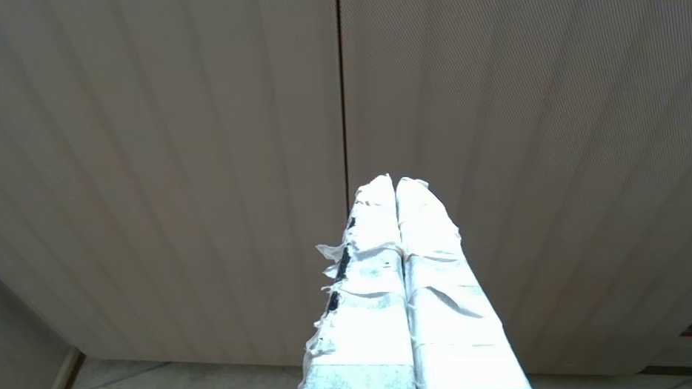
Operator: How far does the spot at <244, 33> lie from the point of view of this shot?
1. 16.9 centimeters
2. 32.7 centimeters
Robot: 2
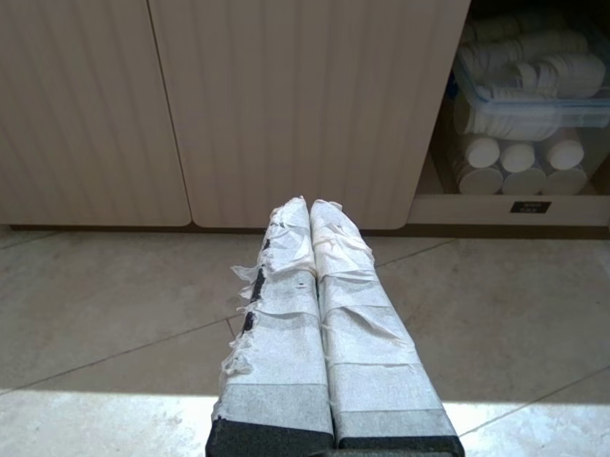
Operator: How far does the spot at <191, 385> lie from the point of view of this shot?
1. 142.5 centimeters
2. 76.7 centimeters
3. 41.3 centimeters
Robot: 2
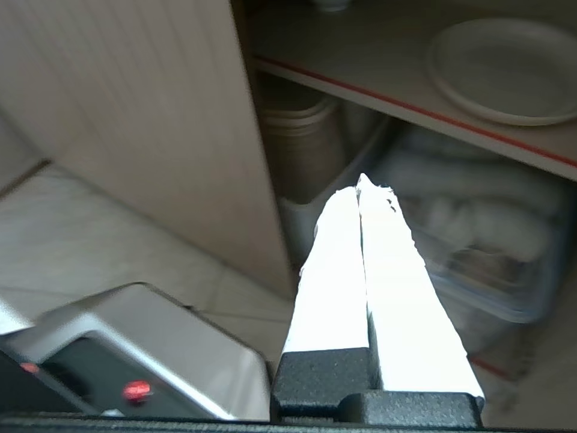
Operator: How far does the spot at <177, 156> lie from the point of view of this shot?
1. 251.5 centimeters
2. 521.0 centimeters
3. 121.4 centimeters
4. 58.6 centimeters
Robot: 4
